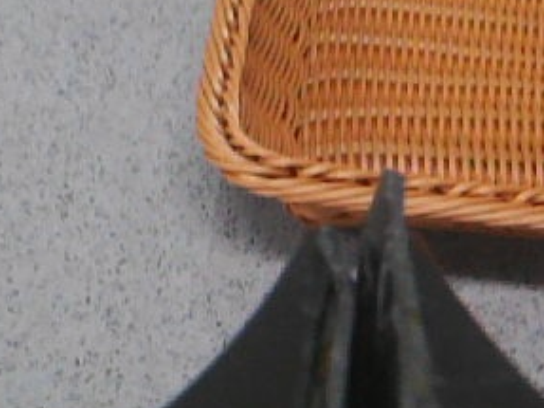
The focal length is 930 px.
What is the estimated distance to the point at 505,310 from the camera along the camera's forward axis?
35.6cm

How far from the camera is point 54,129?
40.1cm

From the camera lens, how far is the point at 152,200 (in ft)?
1.255

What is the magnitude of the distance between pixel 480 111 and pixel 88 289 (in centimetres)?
17.5

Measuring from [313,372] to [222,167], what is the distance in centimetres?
22.8

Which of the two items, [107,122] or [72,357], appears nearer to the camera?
[72,357]

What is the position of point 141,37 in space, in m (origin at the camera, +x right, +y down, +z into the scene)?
(-0.061, -0.077, 0.433)

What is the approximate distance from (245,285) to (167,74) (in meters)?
0.112

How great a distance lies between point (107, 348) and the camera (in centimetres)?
34.7

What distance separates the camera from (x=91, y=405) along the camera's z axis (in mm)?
335

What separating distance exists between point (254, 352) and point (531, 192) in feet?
0.769

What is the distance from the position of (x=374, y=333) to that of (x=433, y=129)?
0.962 feet

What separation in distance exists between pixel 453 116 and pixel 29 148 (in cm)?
17.7

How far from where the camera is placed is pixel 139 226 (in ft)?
1.233

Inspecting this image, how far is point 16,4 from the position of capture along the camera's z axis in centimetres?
44.3

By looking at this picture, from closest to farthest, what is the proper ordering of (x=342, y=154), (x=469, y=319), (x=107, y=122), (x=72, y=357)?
1. (x=469, y=319)
2. (x=72, y=357)
3. (x=342, y=154)
4. (x=107, y=122)

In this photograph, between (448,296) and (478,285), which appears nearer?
(448,296)

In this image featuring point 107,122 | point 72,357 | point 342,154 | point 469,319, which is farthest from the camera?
point 107,122

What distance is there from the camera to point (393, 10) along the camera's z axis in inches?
16.84

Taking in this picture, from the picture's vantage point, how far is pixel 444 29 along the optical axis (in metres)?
0.420

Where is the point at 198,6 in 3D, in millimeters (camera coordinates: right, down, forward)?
(-36, -95, 445)

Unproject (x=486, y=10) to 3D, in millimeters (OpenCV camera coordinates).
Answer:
(101, -91, 428)

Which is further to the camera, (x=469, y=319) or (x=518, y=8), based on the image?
(x=518, y=8)
